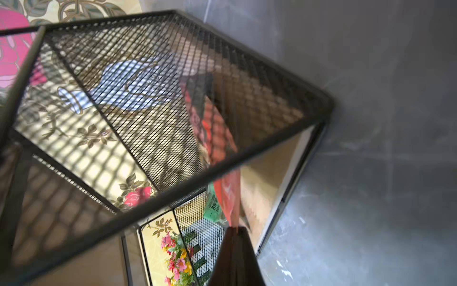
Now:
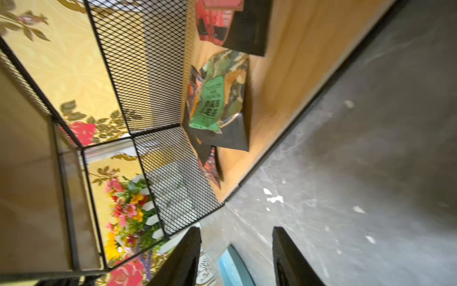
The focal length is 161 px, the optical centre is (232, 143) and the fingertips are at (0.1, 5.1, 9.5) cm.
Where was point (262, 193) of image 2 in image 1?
[276, 263]
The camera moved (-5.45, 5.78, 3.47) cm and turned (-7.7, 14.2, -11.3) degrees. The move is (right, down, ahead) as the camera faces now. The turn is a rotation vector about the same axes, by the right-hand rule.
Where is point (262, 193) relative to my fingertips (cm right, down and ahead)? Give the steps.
Match in image 1: (276, 263)
Lens distortion: small
Without the rotation = (276, 263) rotated by (7.7, -14.2, 11.3) degrees = (214, 232)
Shift in x = 214 - 262 = -48 px
Pixels from centre = 214 - 232 = -18 px
Depth = (focal length * move right - pixels from centre * move ahead) / shift = (161 * (-5.45) - (-18) * 3.47) / (-48) = (-877.45 - (-62.46)) / (-48) = -814.99 / (-48) = 17.0 cm
Right of the camera: about 3.2 cm
Down from the camera: about 4.9 cm
Offset = (right, down, depth) - fingertips = (3.2, 4.9, 17.0) - (0.1, 5.1, 9.5) = (3.1, -0.2, 7.5) cm
Is that point where the fingertips would close? no
